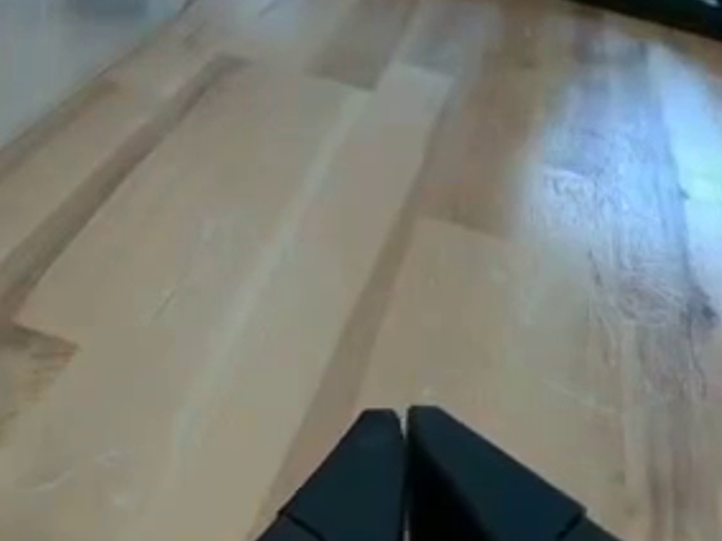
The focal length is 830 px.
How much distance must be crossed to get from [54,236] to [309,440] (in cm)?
12.0

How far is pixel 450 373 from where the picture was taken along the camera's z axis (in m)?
0.269

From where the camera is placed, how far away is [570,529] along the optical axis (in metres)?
0.070

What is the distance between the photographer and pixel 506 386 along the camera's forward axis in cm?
27.1

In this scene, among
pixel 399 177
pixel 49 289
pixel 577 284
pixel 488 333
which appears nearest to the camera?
pixel 49 289

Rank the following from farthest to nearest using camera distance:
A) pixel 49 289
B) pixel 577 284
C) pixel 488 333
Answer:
pixel 577 284 → pixel 488 333 → pixel 49 289

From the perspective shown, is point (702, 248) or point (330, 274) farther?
point (702, 248)

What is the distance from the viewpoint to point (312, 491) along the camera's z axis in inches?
3.05

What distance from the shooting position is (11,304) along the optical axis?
25.0 centimetres

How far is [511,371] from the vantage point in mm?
277

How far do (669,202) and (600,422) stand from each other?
16.3 cm

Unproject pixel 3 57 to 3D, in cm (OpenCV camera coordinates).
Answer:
(-14.3, -8.5, 32.3)

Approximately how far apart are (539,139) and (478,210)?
0.083 metres

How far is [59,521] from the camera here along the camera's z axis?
0.644ft

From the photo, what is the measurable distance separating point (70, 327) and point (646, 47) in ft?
1.472

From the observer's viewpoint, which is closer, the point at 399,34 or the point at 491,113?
the point at 491,113

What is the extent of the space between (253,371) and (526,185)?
17.9cm

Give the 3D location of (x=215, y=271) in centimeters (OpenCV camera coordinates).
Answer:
(-5.1, 0.1, 28.5)

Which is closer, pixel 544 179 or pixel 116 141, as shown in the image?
pixel 116 141

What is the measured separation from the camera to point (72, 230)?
0.935 feet

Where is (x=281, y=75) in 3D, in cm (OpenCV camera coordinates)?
(-4.0, -9.7, 41.4)

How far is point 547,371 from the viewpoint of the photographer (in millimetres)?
281

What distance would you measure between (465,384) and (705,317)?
11.5 centimetres
